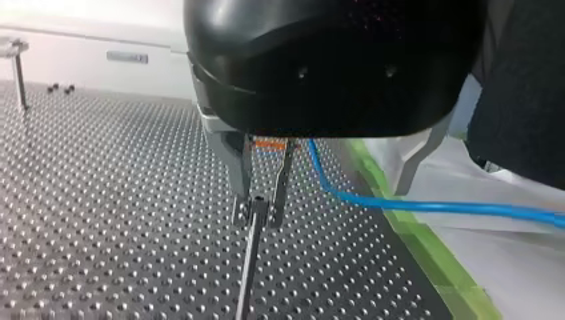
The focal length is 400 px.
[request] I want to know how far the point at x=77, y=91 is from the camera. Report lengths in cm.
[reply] approx. 79.3 cm
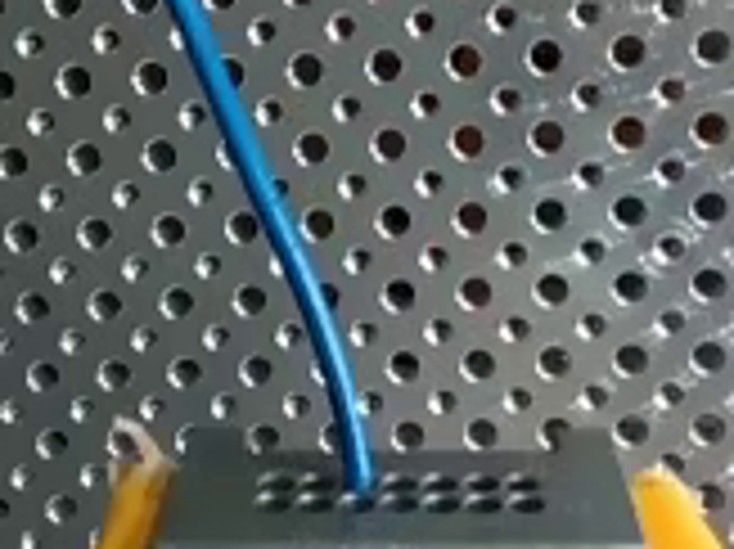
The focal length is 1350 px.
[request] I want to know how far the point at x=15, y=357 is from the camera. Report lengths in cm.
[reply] approx. 37.4 cm
